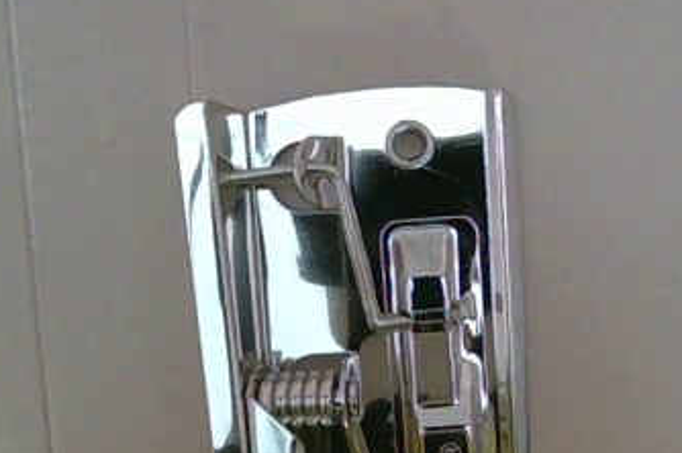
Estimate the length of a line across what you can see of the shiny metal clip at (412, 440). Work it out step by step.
Real span ≈ 3.5 cm
Edges: (215, 451), (523, 434)
Apparent span = √((523 - 215)² + (451 - 434)²) = 308 px
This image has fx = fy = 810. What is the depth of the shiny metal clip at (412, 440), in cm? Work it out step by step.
Distance from the camera = focal length × real span / apparent span = 810 × 3.5 / 308 = 9.2 cm
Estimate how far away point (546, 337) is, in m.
0.094
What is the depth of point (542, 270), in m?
0.094
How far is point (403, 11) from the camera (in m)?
0.092
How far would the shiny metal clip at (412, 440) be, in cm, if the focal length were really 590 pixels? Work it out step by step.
Distance from the camera = focal length × real span / apparent span = 590 × 3.5 / 308 = 6.7 cm
